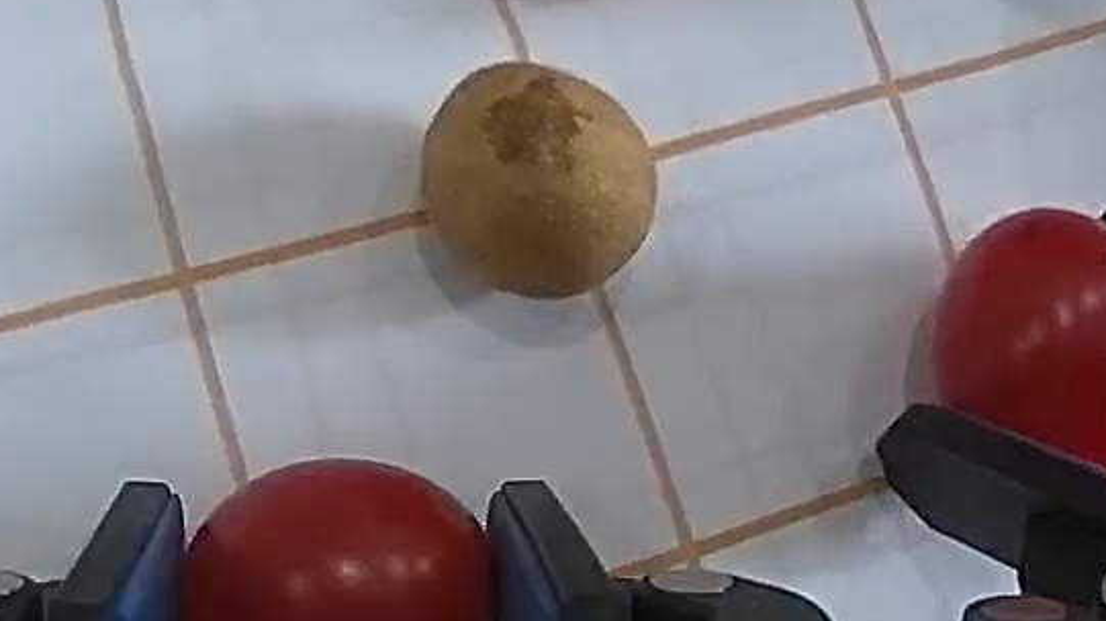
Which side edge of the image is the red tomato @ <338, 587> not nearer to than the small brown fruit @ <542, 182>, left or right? right
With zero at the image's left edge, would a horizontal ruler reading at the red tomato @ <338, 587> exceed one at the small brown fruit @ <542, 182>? no
